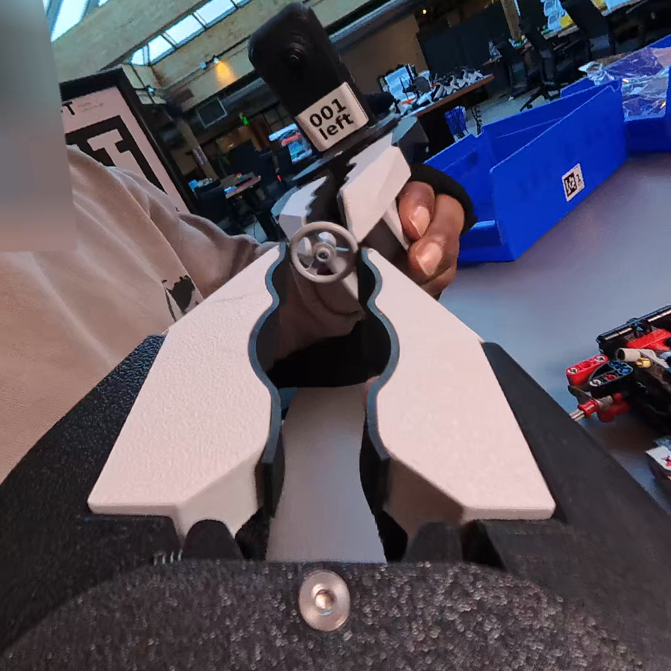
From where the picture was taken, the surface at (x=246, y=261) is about 44.8 cm away.
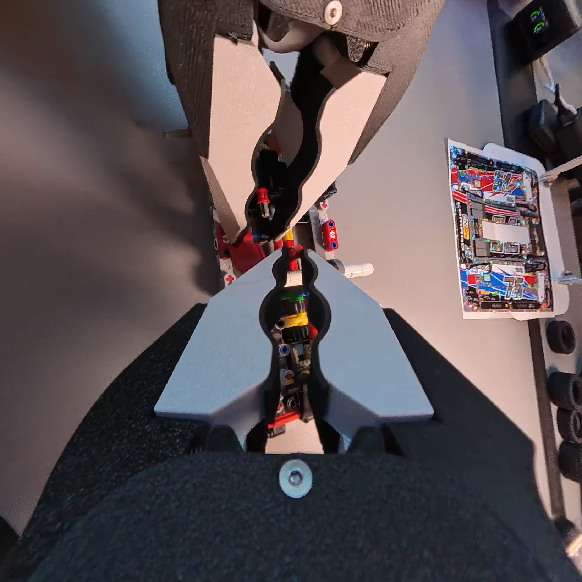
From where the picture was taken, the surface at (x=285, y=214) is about 16.1 cm away.
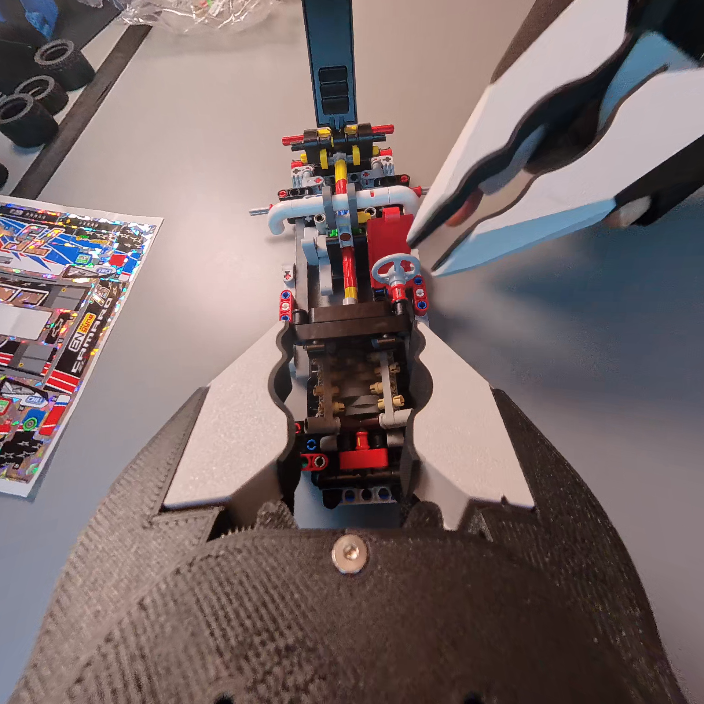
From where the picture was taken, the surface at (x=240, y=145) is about 25.9 cm away.
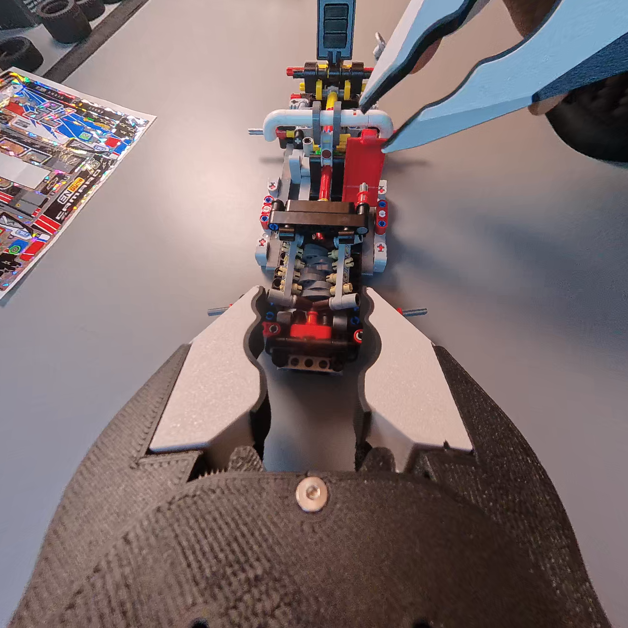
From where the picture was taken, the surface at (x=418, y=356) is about 8.9 cm away.
